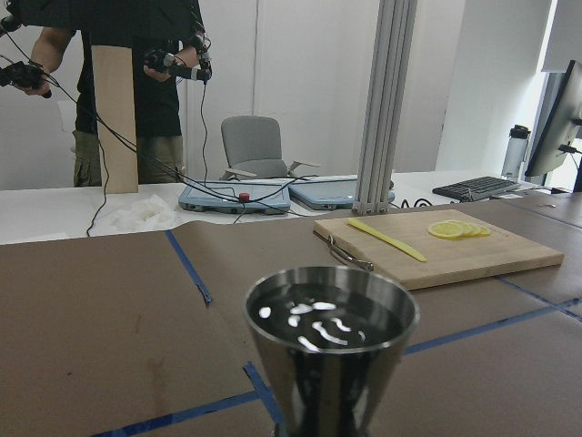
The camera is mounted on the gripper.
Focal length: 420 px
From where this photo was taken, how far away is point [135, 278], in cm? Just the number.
52.9

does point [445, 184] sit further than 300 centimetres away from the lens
no

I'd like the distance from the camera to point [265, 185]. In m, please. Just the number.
1.298

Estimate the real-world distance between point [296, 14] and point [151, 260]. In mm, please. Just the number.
2438

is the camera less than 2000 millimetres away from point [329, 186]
yes

